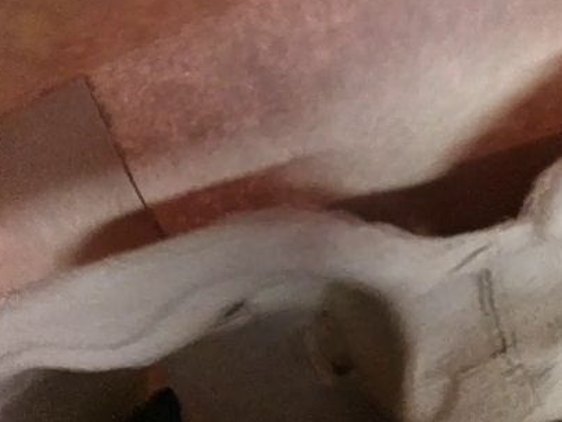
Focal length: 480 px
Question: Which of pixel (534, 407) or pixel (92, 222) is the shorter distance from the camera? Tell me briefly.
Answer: Of pixel (534, 407) and pixel (92, 222), the shallower in depth is pixel (534, 407).

